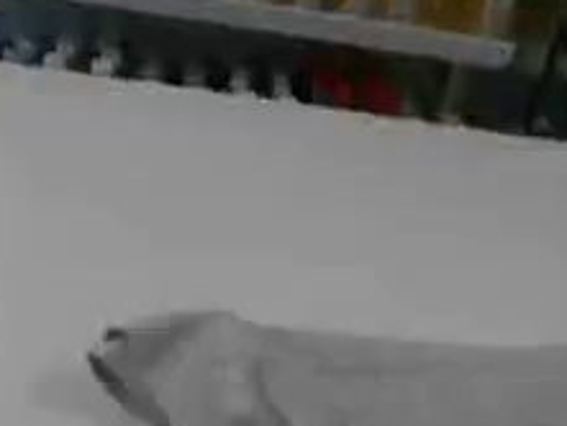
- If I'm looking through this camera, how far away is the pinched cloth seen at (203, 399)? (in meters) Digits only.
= 0.238
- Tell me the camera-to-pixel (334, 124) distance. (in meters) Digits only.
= 0.567
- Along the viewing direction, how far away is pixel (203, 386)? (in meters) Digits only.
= 0.242
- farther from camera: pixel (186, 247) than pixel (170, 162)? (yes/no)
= No
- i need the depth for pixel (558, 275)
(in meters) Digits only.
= 0.408
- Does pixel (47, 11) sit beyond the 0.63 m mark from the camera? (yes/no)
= Yes
